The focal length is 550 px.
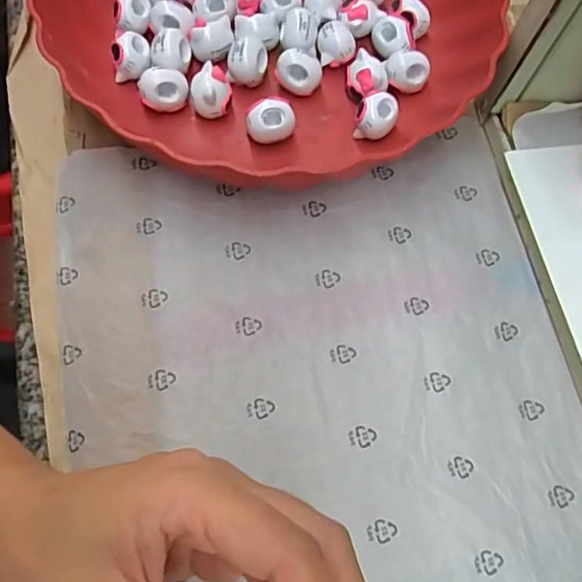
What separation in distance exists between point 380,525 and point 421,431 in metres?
0.044

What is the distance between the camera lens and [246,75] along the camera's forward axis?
1.012 ft

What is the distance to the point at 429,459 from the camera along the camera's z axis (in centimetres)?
24.2

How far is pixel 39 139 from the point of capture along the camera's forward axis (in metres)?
0.307

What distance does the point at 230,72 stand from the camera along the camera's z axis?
0.310 metres

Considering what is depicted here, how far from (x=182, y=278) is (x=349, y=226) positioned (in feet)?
0.293

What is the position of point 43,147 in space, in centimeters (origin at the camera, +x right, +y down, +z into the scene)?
(-13.6, -7.9, 30.6)

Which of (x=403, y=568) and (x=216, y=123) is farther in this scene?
(x=216, y=123)

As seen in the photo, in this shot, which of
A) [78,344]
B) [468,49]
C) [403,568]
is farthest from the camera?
[468,49]

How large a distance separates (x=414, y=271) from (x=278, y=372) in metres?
0.088

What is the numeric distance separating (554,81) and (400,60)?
0.082 meters

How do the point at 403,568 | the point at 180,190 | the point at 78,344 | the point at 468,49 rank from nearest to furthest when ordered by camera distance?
the point at 403,568 < the point at 78,344 < the point at 180,190 < the point at 468,49

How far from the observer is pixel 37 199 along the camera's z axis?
29.1 centimetres

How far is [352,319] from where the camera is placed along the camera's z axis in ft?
0.880

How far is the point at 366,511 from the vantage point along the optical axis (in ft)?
0.762

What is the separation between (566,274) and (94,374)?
234 millimetres

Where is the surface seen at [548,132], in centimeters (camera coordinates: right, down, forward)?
(14.2, -8.7, 30.5)

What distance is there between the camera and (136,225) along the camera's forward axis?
0.904ft

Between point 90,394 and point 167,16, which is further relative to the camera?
point 167,16

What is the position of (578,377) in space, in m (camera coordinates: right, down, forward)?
(0.139, 0.042, 0.267)

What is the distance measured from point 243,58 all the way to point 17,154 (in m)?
0.134

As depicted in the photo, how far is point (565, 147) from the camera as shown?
0.304 metres

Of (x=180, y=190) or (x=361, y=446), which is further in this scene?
(x=180, y=190)
